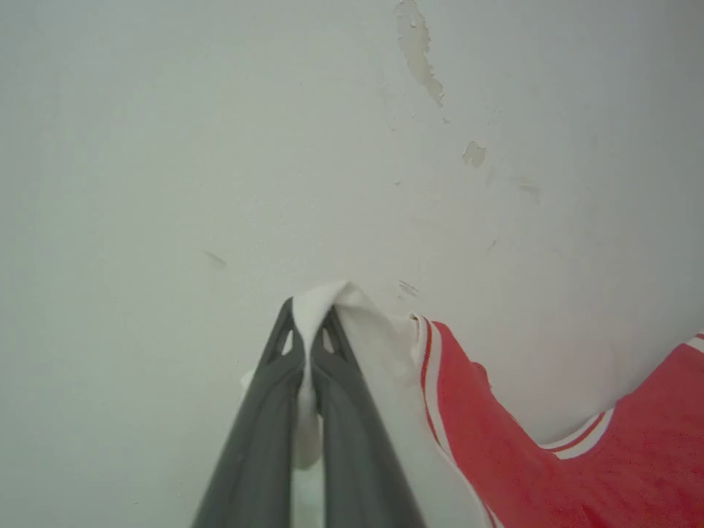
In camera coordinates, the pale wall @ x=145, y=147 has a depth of 0.205 metres.
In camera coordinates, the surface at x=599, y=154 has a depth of 0.304 metres.
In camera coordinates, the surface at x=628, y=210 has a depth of 0.303 metres.
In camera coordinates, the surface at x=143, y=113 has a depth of 0.202 metres.
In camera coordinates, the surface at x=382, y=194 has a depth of 0.259 metres.
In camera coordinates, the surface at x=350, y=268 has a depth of 0.247 metres.
